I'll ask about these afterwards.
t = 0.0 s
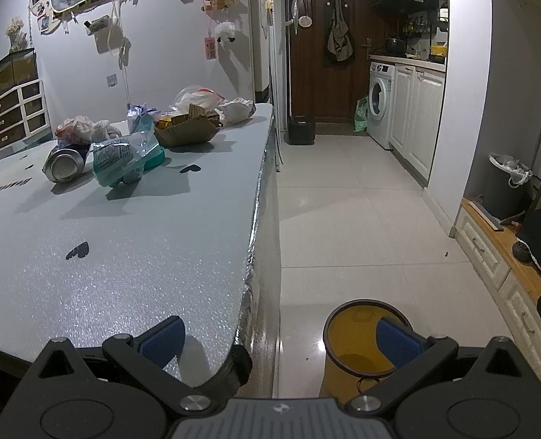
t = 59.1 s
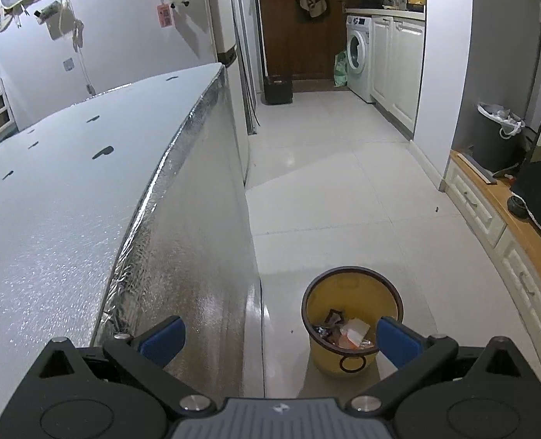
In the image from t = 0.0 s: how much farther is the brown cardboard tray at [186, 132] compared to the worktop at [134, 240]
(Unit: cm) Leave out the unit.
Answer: 18.0
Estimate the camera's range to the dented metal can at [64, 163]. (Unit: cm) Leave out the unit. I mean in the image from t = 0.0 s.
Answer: 35.3
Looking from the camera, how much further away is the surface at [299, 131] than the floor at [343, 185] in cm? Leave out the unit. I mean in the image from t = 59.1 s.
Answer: 54.3
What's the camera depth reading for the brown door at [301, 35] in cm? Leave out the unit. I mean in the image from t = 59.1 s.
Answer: 264.6
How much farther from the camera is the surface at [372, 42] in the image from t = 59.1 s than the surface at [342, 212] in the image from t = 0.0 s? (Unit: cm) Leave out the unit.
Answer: 30.7
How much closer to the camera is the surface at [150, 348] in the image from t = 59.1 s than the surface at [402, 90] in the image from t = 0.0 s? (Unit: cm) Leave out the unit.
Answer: 191.5
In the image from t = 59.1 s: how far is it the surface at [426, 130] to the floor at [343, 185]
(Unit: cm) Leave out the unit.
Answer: 62.8
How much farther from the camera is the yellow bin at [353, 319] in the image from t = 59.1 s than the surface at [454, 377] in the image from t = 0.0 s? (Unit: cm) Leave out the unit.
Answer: 71.1
